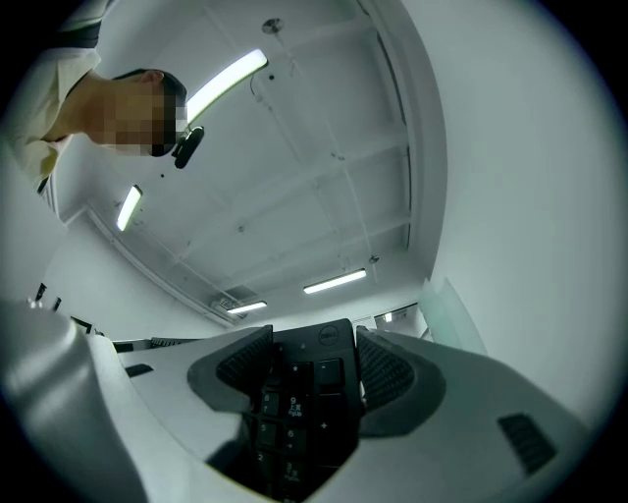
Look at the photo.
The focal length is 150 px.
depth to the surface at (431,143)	1.20 m
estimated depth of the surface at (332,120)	1.45 m
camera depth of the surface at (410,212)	2.37 m
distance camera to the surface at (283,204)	2.28 m
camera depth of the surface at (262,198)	2.01 m
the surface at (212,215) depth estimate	2.24 m
